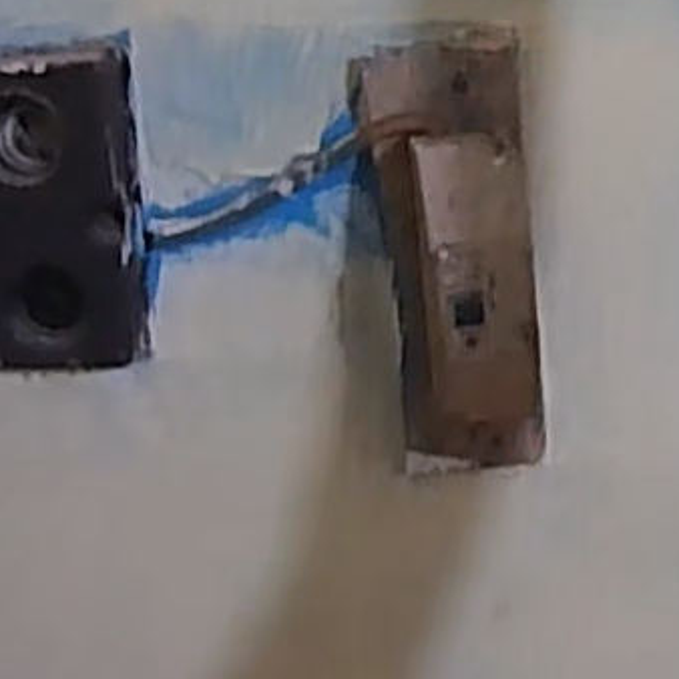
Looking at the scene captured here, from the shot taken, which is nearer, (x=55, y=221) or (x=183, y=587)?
(x=55, y=221)

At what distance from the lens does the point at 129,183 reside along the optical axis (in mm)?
561

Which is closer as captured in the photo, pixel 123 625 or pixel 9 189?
pixel 9 189

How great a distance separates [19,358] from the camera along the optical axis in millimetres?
565

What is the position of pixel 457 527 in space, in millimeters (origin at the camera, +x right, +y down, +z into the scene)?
(55, 88, 607)

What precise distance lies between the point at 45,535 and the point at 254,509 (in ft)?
0.34

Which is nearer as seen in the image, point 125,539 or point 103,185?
point 103,185

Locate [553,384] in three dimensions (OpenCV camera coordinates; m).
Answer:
(0.097, 0.020, 0.582)

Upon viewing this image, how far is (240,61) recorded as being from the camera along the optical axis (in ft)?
1.82

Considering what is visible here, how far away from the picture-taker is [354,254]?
0.58 metres

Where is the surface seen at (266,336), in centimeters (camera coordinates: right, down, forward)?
(-3.3, -0.1, 58.6)

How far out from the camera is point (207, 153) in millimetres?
567

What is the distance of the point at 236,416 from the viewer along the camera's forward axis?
595mm

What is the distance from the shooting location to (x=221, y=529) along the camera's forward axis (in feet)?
1.99

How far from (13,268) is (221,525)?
6.03 inches

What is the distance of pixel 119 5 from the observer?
55.1 centimetres

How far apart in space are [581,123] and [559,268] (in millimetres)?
64

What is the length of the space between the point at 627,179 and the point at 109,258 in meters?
0.23

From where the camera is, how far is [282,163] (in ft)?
1.85

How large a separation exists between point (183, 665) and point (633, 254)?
11.28 inches

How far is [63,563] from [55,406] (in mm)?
78
